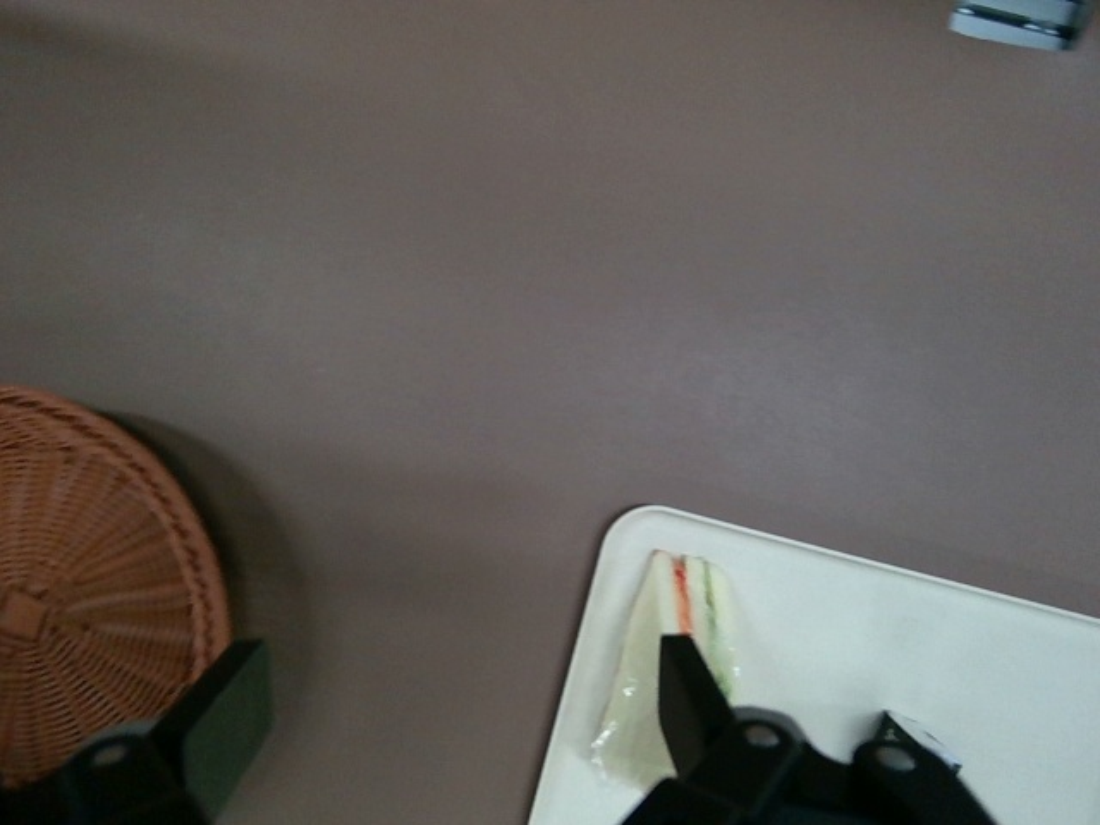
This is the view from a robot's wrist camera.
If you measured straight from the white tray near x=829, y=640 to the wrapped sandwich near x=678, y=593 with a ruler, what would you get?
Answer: 4.1 inches
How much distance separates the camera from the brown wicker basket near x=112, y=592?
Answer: 16.5 inches
